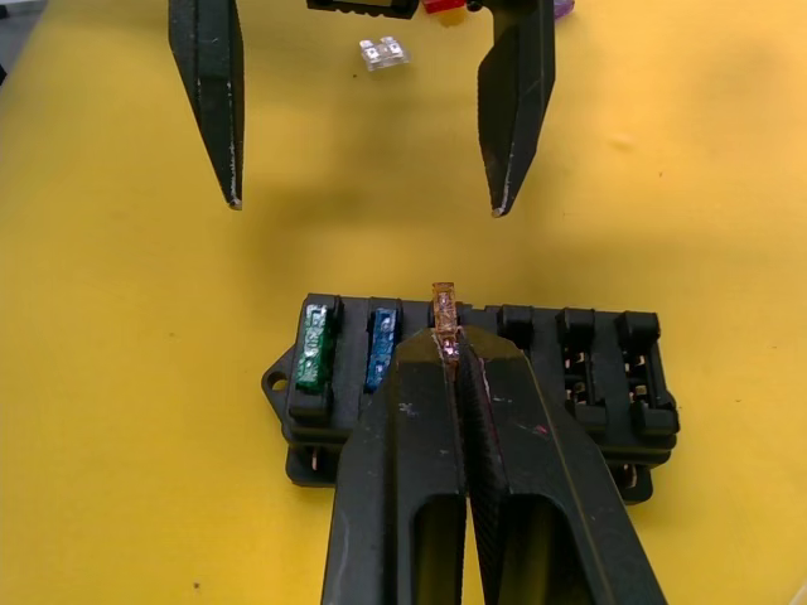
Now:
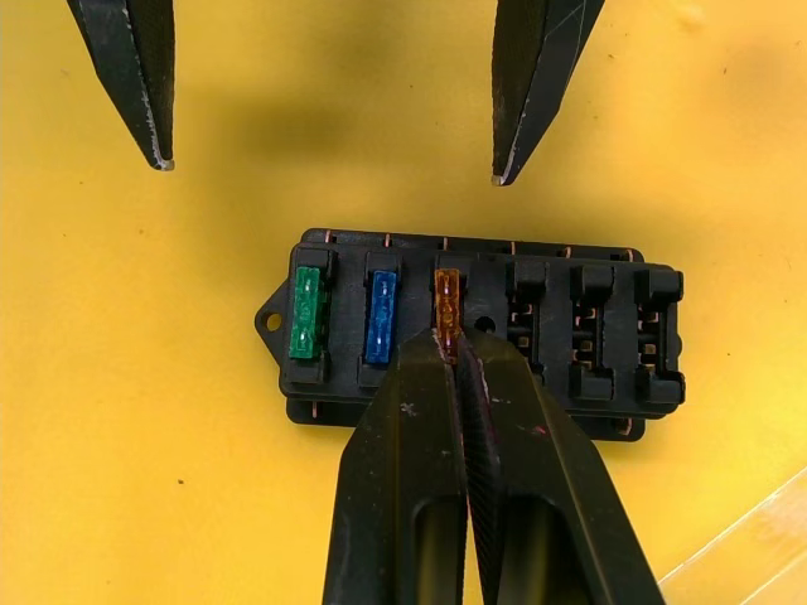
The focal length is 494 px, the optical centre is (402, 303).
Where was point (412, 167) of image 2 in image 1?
[406, 252]
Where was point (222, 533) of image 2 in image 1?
out of view
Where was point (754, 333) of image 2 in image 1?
[751, 379]
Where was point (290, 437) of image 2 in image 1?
[290, 503]
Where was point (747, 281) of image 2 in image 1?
[729, 333]
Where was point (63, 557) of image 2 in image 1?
out of view
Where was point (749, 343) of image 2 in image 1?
[749, 389]
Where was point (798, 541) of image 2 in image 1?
out of view
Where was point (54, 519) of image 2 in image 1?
out of view
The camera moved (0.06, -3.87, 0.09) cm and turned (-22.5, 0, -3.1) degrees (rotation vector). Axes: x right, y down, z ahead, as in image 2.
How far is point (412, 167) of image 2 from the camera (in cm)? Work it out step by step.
Same point in image 1: (406, 252)
Lens distortion: small
Corrected for the turn = (406, 252) rotated by (22.5, 0, 3.1) degrees = (415, 36)
Disparity in y = 36 - 167 = -131 px
Pixels from centre = 36 - 303 = -267 px
Depth = (focal length * move down - pixels from centre * move ahead) / disparity = (494 * (-3.87) - (-267) * 0.09) / (-131) = (-1911.78 - (-24.03)) / (-131) = -1887.75 / (-131) = 14.4 cm
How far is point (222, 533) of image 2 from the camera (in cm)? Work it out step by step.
Same point in image 1: out of view, so can't triangulate
Depth ~ 12.9 cm
